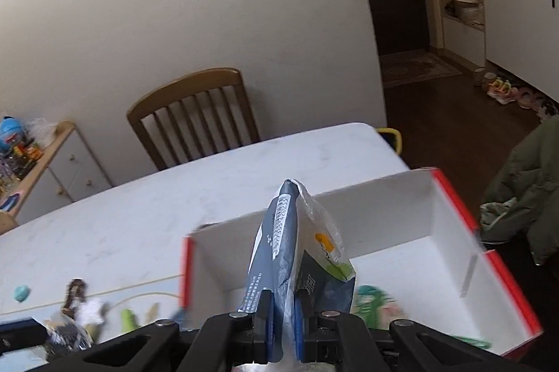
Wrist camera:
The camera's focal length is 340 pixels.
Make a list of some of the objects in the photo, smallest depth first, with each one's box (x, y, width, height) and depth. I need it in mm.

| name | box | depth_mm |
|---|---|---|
| white box | [180, 169, 362, 186] | 392 |
| white cabinet | [16, 169, 56, 56] | 944 |
| clear plastic bag | [23, 118, 34, 33] | 1071 |
| wooden chair | [127, 68, 134, 102] | 1211 |
| shoe | [531, 92, 16, 21] | 1601 |
| shoe | [517, 87, 18, 22] | 1693 |
| doormat | [380, 49, 82, 39] | 2434 |

